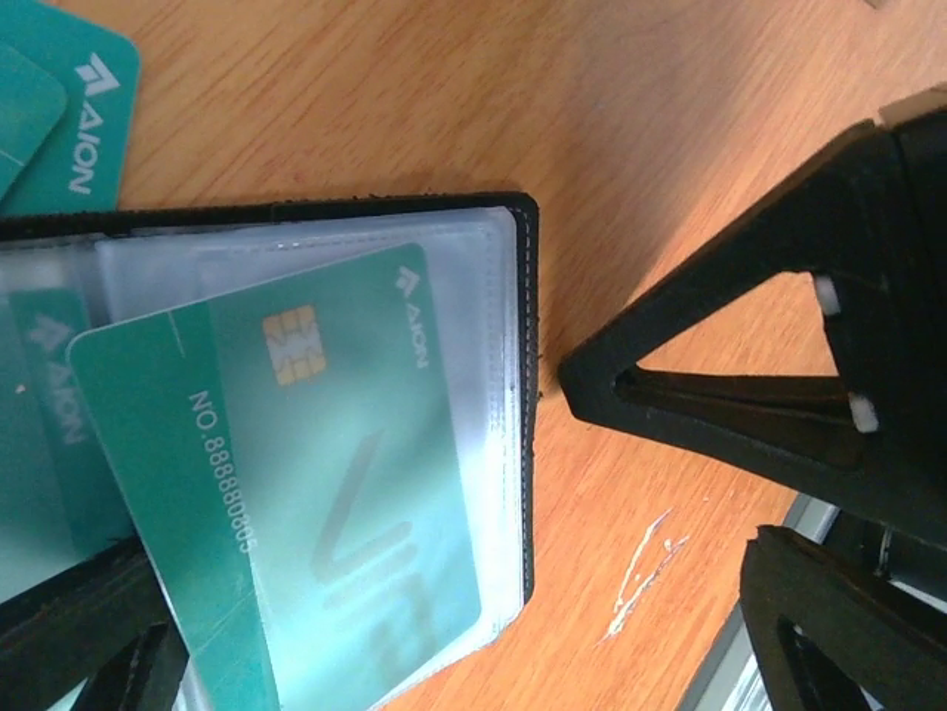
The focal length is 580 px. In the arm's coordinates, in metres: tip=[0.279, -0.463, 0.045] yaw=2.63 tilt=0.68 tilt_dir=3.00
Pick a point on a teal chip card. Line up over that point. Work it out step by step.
Teal chip card: pixel (31, 95)
Where the gripper would land: (422, 517)
Error right in the image ≈ -0.049 m
Error up in the image ≈ 0.070 m
Image right, in the arm's axes = (cos(yaw), sin(yaw)) = (cos(2.63), sin(2.63)) = (-0.872, 0.490)
Image up, in the arm's axes = (-sin(yaw), cos(yaw)) = (-0.490, -0.872)
Move = error right · image right + error up · image up = -0.049 · (-0.872, 0.490) + 0.070 · (-0.490, -0.872) = (0.008, -0.085) m
Target = tip + move = (0.279, -0.463) + (0.008, -0.085) = (0.287, -0.548) m
Length of the move = √(0.008² + (-0.085)²) = 0.085 m
Lined up already (within 0.02 m)? 0.085 ≥ 0.02, so no
